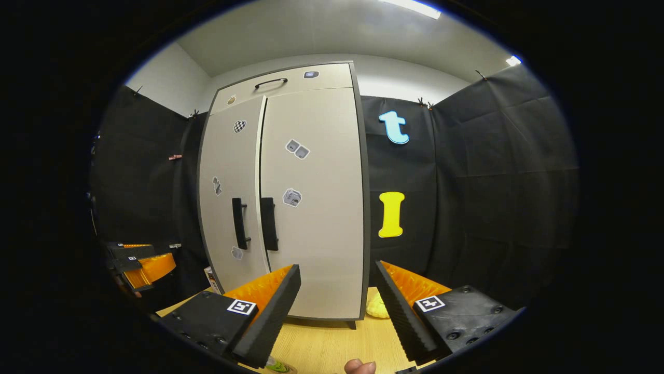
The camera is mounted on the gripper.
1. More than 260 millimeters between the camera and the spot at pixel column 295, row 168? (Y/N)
Y.
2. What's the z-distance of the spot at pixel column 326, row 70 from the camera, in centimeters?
Roughly 41.0 centimeters.
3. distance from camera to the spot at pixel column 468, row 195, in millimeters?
Roughly 720 millimeters.
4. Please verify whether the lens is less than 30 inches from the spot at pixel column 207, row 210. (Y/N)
Y.
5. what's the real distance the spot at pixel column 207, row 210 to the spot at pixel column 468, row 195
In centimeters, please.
Roughly 118.9 centimeters.
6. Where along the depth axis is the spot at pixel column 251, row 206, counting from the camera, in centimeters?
Roughly 36.8 centimeters.
